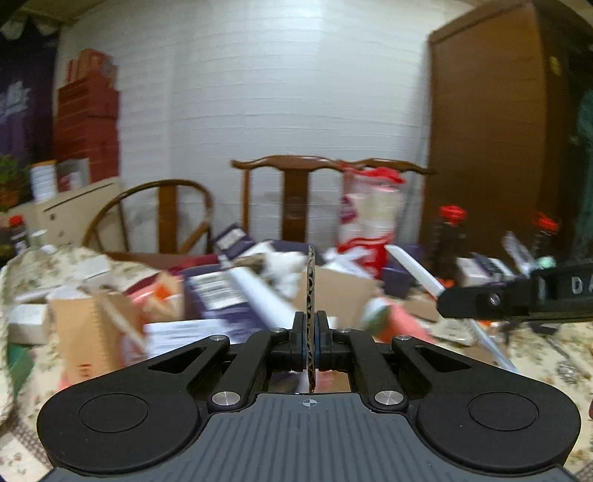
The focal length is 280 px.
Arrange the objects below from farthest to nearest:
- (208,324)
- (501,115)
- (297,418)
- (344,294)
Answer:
(501,115)
(344,294)
(208,324)
(297,418)

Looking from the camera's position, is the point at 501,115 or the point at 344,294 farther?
the point at 501,115

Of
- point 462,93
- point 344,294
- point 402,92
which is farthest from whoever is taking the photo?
point 402,92

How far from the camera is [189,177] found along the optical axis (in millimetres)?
1347

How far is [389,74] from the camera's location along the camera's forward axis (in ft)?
3.984

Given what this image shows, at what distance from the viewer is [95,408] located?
1.72 inches

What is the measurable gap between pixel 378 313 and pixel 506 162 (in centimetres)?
96.4

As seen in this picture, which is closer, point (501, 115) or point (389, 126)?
point (501, 115)

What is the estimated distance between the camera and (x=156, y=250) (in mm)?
1401

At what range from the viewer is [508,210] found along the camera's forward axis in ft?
2.728

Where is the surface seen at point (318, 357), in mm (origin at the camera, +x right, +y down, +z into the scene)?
(4, 39, 97)

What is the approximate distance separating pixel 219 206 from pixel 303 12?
1133mm

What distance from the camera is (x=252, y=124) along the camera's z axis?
49.18 inches

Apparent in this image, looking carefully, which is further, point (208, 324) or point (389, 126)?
point (389, 126)

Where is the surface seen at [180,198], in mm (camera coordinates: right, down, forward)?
(-663, -277, 1320)

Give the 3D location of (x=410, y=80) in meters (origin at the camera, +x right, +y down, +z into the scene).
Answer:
(0.565, -0.940, 1.240)

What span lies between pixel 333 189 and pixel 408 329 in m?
1.182

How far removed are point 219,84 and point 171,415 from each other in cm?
148.2

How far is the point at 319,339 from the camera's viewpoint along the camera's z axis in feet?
0.342

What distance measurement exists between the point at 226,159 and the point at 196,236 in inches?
20.95

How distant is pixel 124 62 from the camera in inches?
41.33

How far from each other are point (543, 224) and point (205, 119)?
1.476 metres

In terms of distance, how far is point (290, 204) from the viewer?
1050mm
